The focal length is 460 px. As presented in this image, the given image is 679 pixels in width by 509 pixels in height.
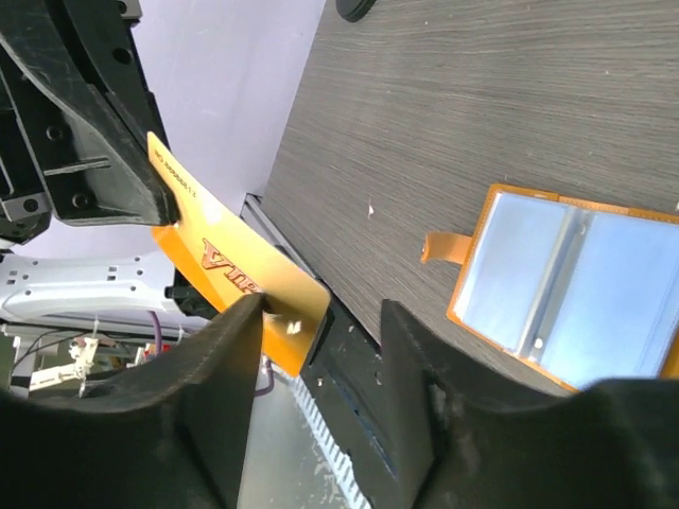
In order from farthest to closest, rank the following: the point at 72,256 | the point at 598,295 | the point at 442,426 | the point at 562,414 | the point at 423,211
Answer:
the point at 72,256
the point at 423,211
the point at 598,295
the point at 442,426
the point at 562,414

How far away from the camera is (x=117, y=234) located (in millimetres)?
743

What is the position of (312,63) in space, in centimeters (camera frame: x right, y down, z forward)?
(-4.1, -28.6, 68.3)

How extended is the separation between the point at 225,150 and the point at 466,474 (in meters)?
0.756

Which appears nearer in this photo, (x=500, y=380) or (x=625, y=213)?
(x=500, y=380)

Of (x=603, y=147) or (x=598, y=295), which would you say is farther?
(x=603, y=147)

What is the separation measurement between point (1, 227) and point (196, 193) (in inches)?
10.17

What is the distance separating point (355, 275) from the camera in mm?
472

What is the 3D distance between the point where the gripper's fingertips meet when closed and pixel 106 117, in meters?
0.105

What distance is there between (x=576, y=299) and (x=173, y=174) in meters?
0.221

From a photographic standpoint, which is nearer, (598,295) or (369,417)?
(598,295)

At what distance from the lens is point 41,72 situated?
167mm

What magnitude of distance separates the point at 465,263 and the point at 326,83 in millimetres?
389

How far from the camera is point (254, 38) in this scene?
0.703 metres

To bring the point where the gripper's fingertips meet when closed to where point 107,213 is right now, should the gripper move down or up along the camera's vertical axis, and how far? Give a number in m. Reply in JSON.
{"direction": "up", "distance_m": 0.034}

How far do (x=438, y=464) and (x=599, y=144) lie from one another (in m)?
0.259

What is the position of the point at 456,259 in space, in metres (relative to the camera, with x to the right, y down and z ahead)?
(0.088, 0.004, 0.347)

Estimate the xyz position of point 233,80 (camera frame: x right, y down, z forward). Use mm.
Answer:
(-167, -275, 718)

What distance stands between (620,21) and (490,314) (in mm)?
192

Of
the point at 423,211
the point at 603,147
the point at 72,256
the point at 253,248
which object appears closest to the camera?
the point at 253,248

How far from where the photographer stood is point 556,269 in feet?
0.886

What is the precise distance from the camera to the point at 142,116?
6.75 inches

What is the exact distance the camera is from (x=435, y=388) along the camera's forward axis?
77mm

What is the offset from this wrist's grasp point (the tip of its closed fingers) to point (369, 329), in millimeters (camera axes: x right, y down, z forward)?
(35, 53, 285)

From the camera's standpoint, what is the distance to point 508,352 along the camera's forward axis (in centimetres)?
28.8

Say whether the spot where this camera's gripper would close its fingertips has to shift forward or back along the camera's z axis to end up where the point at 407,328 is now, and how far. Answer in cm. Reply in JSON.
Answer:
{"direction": "back", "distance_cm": 3.7}

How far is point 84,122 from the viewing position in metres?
0.163
